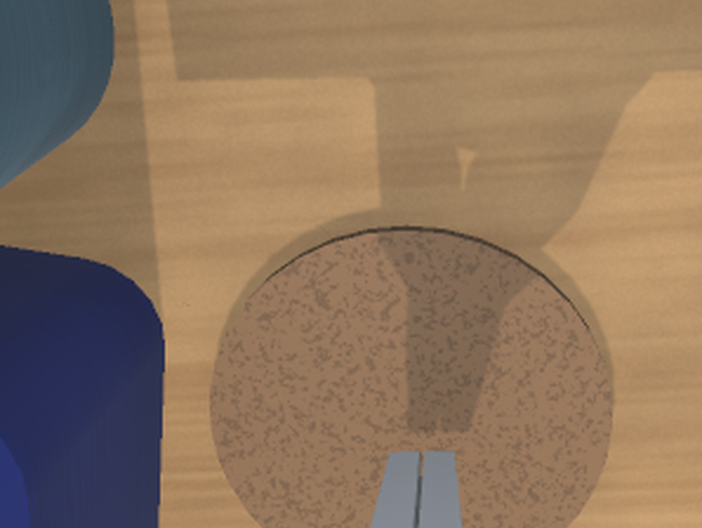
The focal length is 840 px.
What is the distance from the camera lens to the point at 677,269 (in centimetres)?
17.1

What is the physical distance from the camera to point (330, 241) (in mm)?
177

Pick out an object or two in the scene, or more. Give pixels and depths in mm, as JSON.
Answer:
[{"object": "coaster", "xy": [411, 380], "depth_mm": 182}, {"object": "bin", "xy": [55, 507], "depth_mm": 143}]

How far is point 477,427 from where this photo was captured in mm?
184

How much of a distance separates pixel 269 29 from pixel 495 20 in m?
0.04

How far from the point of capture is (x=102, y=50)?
0.17 m

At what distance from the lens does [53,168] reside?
0.601 feet

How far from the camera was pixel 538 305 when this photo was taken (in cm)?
17.4

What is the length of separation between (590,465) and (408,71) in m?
0.09

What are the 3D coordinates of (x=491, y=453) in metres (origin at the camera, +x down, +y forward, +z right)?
(0.043, 0.185, 0.032)

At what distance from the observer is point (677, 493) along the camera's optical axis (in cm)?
18.7

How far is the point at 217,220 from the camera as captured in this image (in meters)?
0.18

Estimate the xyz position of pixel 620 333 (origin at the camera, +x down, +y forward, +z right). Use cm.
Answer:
(1.5, 17.7, 5.9)
